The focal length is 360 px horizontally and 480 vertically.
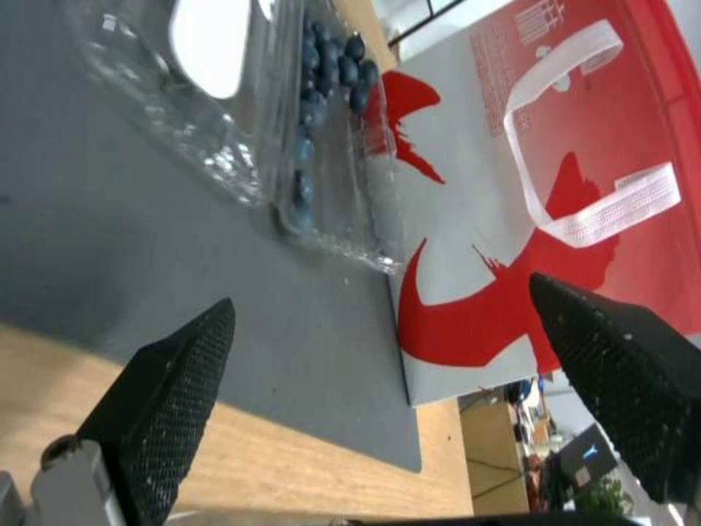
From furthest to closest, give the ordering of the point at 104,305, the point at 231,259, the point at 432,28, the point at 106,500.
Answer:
the point at 432,28
the point at 231,259
the point at 104,305
the point at 106,500

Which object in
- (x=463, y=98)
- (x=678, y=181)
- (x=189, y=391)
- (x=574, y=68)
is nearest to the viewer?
(x=189, y=391)

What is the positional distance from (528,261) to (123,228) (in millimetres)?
320

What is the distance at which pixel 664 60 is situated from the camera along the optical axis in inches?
10.85

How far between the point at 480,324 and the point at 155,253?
0.299 meters

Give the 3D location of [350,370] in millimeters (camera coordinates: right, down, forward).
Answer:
(1, 62, 280)

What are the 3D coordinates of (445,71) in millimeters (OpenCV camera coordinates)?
(106, -162, 391)

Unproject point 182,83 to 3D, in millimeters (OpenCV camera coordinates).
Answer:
(-84, -69, 176)

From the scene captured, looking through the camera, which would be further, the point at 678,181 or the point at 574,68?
the point at 574,68

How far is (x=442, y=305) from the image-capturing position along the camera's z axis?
0.369 m

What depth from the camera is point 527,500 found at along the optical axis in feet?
4.692

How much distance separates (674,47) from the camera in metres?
0.273

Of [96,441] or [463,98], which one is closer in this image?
[96,441]

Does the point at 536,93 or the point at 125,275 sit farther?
the point at 536,93

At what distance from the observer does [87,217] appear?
12.3 cm

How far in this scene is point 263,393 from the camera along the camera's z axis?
18.6 cm

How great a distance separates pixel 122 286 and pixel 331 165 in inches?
8.48

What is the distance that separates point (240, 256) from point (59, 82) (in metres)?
0.092

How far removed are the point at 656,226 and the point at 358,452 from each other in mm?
270

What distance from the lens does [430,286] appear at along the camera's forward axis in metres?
0.375

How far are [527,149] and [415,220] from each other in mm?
119

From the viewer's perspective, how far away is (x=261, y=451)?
0.582 feet

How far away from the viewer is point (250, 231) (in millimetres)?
202
